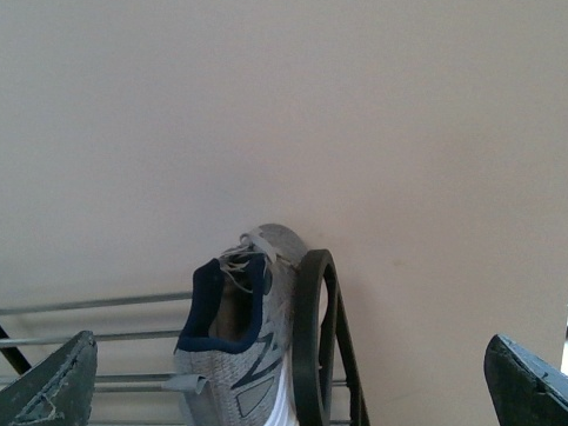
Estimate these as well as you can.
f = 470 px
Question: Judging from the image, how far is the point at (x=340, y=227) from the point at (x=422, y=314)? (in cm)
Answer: 15.2

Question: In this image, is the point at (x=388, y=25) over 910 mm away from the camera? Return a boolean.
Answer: False

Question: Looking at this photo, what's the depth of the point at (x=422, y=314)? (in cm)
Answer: 54.4

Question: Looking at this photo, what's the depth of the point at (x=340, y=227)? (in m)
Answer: 0.495

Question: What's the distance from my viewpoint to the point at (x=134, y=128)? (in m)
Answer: 0.464

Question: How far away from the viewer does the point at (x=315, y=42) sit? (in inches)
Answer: 16.1

